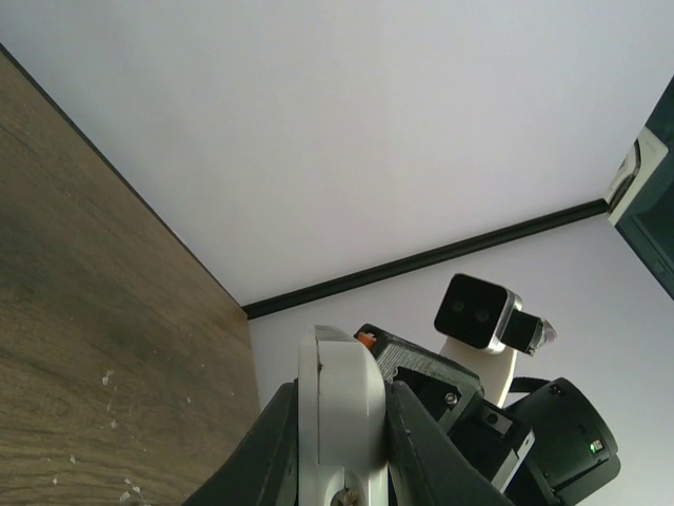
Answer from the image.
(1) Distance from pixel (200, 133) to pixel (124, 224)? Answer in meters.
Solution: 0.165 meters
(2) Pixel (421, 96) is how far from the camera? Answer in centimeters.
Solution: 63.9 centimeters
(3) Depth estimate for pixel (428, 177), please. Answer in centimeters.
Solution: 80.2 centimeters
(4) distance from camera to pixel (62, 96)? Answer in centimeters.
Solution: 49.7 centimeters
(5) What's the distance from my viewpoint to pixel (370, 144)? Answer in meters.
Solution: 0.694 meters
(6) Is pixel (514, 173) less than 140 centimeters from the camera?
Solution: yes
